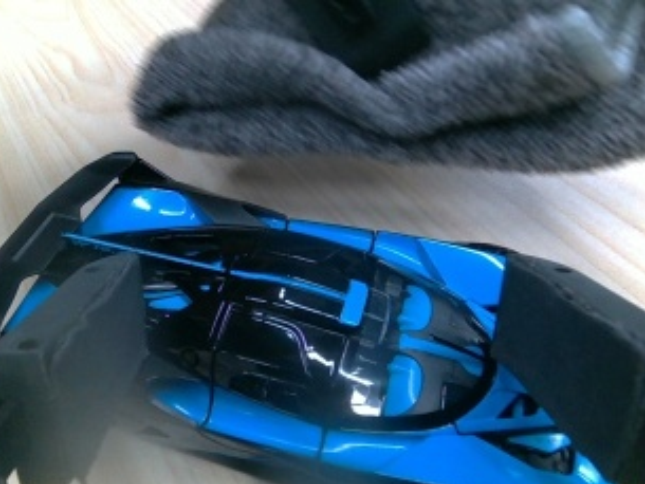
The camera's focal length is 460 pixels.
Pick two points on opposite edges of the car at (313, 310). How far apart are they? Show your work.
Physical size ≈ 5.9 cm
Edge pixels: (275, 462), (335, 224)
Size in the image = sqrt((335 - 275)^2 + (462 - 224)^2) = 245 px
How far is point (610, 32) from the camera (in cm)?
9.8
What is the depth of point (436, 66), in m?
0.11
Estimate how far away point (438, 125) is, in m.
0.11
